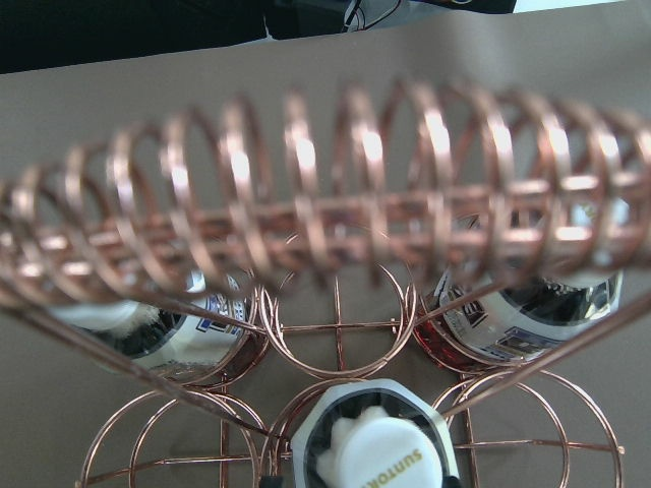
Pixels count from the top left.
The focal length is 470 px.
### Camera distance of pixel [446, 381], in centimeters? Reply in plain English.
The camera sees pixel [446, 381] at a depth of 34.8cm.

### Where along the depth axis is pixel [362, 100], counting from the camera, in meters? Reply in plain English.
The camera is separated from pixel [362, 100] by 0.430m.

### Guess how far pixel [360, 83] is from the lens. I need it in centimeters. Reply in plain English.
The camera sees pixel [360, 83] at a depth of 43.6cm.

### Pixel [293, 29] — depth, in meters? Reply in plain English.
Relative to the camera, pixel [293, 29] sits at a depth of 0.496m.

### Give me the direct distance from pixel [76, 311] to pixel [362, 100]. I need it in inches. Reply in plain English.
As the crow flies, pixel [76, 311] to pixel [362, 100] is 12.7in.

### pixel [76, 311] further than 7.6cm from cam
Yes.

